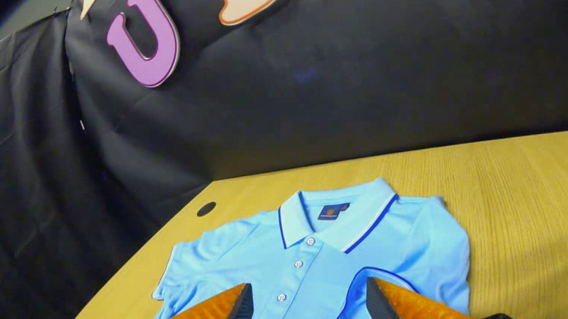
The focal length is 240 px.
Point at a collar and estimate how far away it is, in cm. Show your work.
Position in the image: (369, 196)
Opposite edges: (280, 228), (385, 212)
Span in the image = sqrt((385 - 280)^2 + (228 - 212)^2) = 106 px
Actual span ≈ 14.5 cm
Depth = focal length * actual span / span in the image = 240 * 14.5 / 106 = 32.8 cm
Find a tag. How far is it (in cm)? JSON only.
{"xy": [329, 211], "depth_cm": 33.3}
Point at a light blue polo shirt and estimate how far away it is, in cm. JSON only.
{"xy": [325, 245], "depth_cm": 27.0}
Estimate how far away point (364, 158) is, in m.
0.442
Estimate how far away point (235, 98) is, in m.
0.435
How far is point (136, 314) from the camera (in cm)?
26.1
